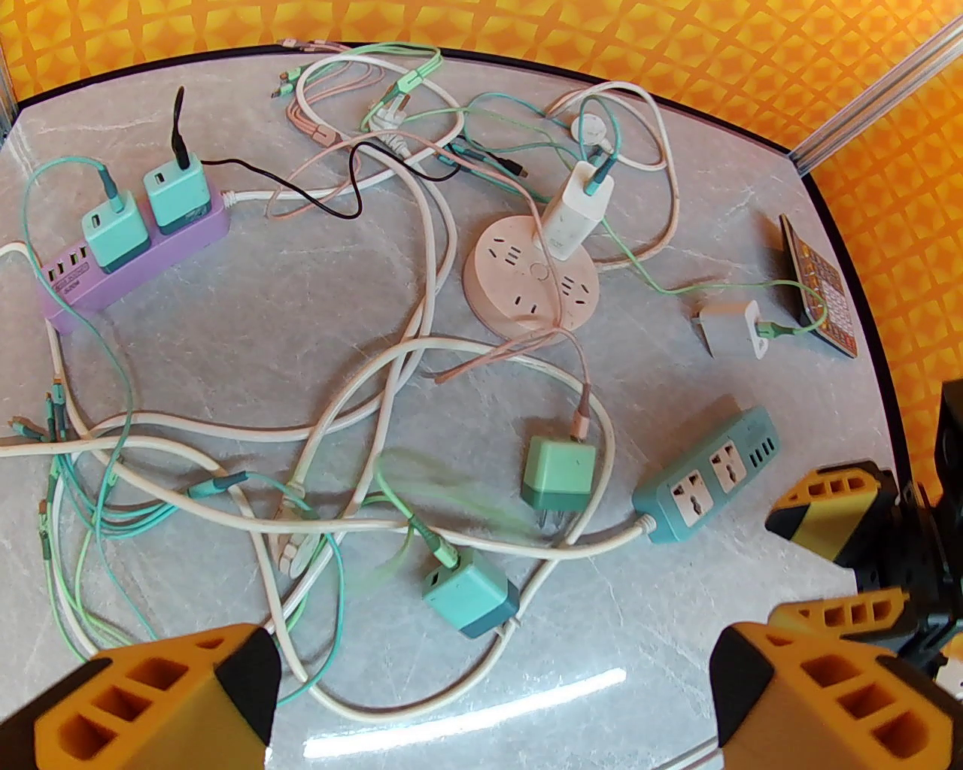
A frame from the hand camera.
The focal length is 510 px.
[request] If the teal power strip at column 703, row 488 were moved farther out on its current side of the gripper, which way would it go in the image, right or left?
[reply] right
[request] To move the teal power strip at column 703, row 488 away from the middle of the image, do I slide it left or right?
[reply] right
[request] In image pixels, stepping by dx = x of the purple strip at column 143, row 262 minus x of the round pink socket moves you which way, left or right?
[reply] left
[request] If you guide a person sharing the camera's view toward the purple strip at column 143, row 262 by clock directions, with 12 straight ahead, is it closer to 9 o'clock or 3 o'clock?
[reply] 9 o'clock
[request] In the camera image, if the gripper moves a little to the left, is it moving toward or away from the round pink socket?
[reply] away from
